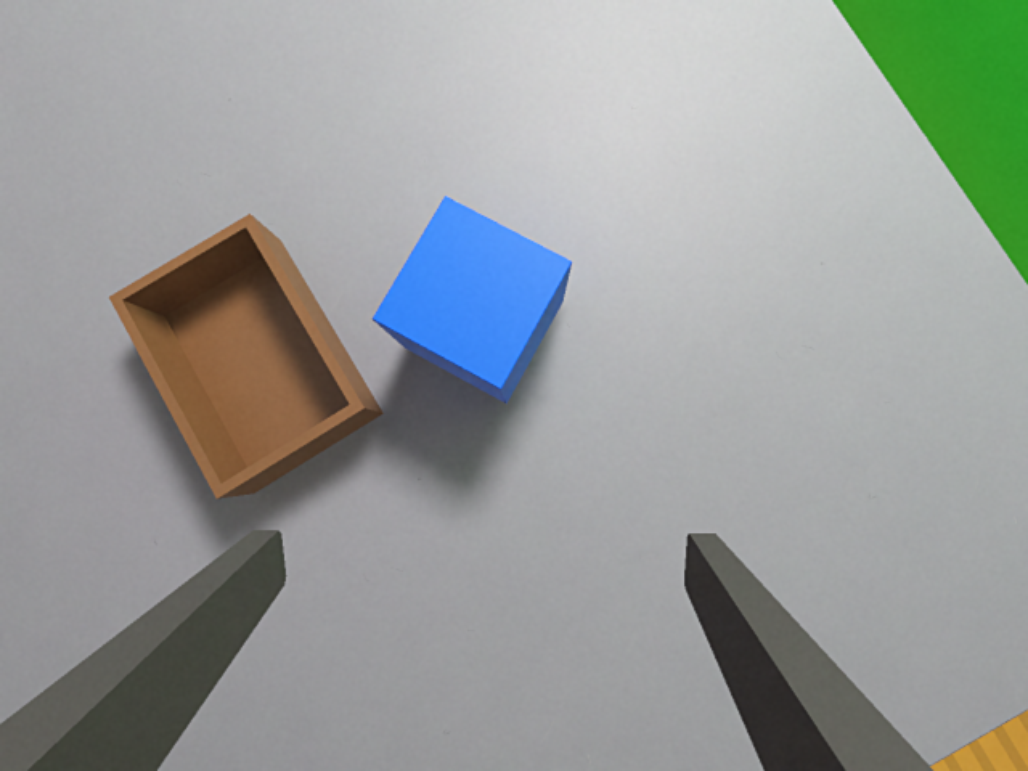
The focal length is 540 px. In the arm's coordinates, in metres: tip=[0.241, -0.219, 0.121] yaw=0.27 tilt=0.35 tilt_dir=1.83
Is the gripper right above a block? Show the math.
Block: at (474, 299)
Where the gripper would land: (507, 501)
Error right in the image ≈ -0.012 m
Error up in the image ≈ 0.082 m
Image right, in the arm's axes = (cos(yaw), sin(yaw)) = (cos(0.27), sin(0.27)) = (0.964, 0.267)
Image up, in the arm's axes = (-sin(yaw), cos(yaw)) = (-0.267, 0.964)
Move = error right * image right + error up * image up = -0.012 * (0.964, 0.267) + 0.082 * (-0.267, 0.964) = (-0.033, 0.076) m
Target = tip + move = (0.241, -0.219) + (-0.033, 0.076) = (0.208, -0.143) m
Length of the move = sqrt((-0.033)^2 + 0.076^2) = 0.083 m
Lined up (within 0.02 m)? 0.083 >= 0.02, so no
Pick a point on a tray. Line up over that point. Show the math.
Tray: at (244, 358)
Where the gripper would land: (507, 501)
Error right in the image ≈ -0.130 m
Error up in the image ≈ 0.068 m
Image right, in the arm's axes = (cos(yaw), sin(yaw)) = (cos(0.27), sin(0.27)) = (0.964, 0.267)
Image up, in the arm's axes = (-sin(yaw), cos(yaw)) = (-0.267, 0.964)
Move = error right * image right + error up * image up = -0.130 * (0.964, 0.267) + 0.068 * (-0.267, 0.964) = (-0.143, 0.031) m
Target = tip + move = (0.241, -0.219) + (-0.143, 0.031) = (0.098, -0.188) m
Length of the move = sqrt((-0.143)^2 + 0.031^2) = 0.146 m
Lined up before moving (within 0.02 m)? 0.146 >= 0.02, so no
